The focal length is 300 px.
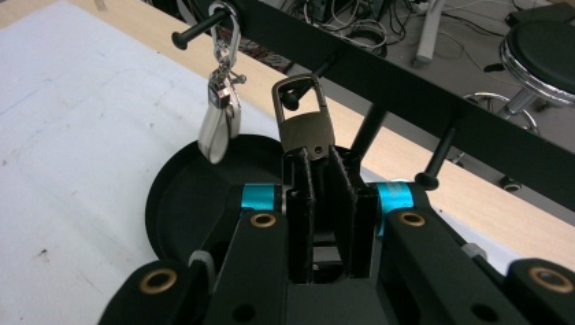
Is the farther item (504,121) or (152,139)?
(152,139)

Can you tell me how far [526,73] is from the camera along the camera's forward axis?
29.71 inches

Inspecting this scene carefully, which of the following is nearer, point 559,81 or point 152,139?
point 152,139

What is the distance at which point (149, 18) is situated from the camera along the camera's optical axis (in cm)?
44.5

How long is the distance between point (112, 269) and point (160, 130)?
0.492ft

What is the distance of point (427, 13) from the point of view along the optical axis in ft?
4.846

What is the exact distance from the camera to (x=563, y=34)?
813 mm

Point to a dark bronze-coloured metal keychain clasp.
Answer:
(303, 114)

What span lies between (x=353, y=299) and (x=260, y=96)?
10.08 inches

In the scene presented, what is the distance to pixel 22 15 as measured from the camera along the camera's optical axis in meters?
0.422

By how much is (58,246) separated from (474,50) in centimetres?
174.9

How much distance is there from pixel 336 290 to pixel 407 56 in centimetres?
137.0

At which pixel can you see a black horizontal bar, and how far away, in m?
(408, 85), 0.138 m

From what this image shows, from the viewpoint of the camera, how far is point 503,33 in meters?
1.535

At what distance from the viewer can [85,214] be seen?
0.920ft

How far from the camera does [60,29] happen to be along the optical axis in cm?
40.6

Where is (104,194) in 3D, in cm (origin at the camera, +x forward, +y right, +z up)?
(29.2, -18.1, -3.1)

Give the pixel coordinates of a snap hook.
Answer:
(221, 114)

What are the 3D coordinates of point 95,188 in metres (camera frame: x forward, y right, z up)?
(0.294, -0.192, -0.026)

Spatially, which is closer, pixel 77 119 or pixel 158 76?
pixel 77 119
